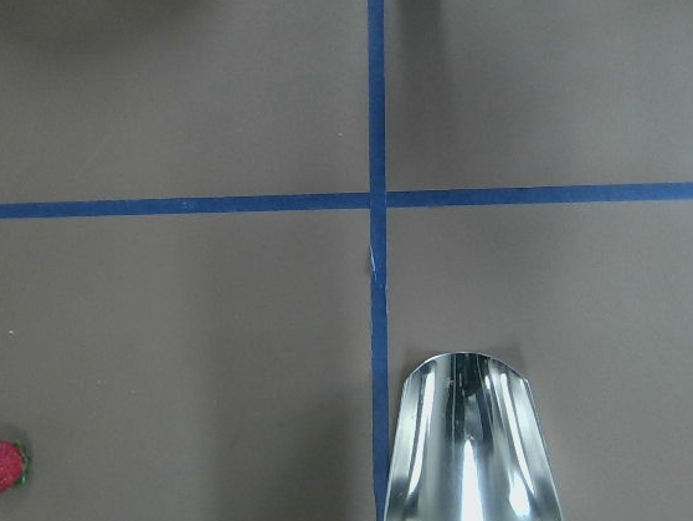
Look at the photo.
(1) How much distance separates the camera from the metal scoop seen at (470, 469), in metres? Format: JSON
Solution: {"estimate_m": 0.317}
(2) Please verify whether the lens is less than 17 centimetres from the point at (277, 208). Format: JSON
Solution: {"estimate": false}
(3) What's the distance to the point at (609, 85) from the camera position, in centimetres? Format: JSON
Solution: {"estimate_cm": 33.6}
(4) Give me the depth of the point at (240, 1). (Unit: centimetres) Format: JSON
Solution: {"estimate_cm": 36.7}
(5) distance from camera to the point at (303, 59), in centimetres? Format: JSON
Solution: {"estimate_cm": 36.1}
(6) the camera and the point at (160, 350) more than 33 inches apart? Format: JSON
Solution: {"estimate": false}
